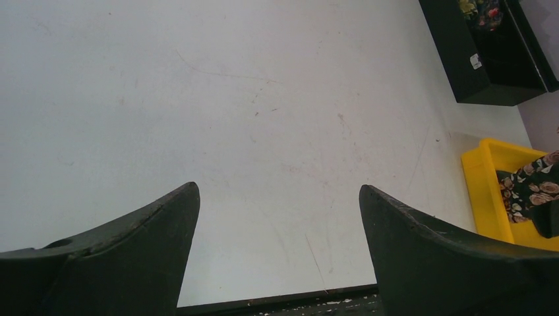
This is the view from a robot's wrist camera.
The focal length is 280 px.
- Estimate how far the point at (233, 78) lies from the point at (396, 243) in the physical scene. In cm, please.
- approximately 37.1 centimetres
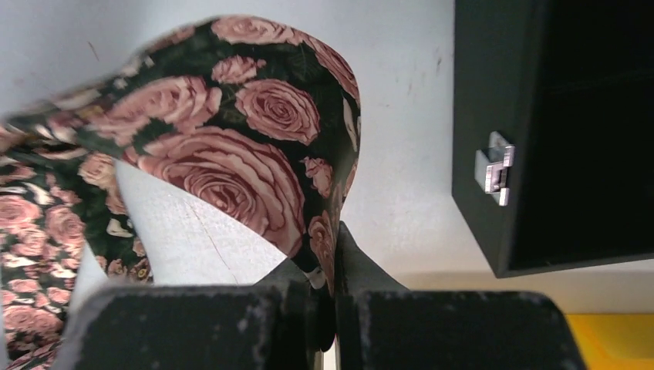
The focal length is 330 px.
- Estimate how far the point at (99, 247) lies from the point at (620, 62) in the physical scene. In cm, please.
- approximately 33.1 centimetres
